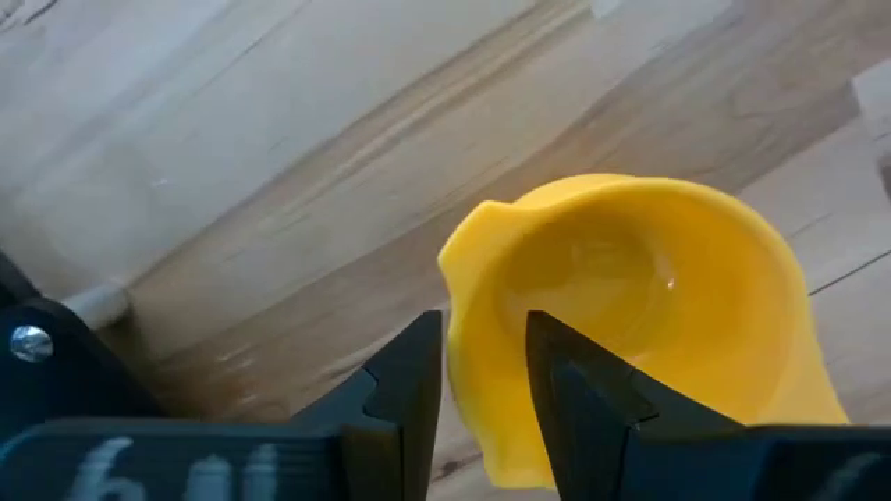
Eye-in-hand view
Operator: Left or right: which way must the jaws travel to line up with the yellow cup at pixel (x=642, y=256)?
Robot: right
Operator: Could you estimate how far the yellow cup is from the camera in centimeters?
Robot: 12
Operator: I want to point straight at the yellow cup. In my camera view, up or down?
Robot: up
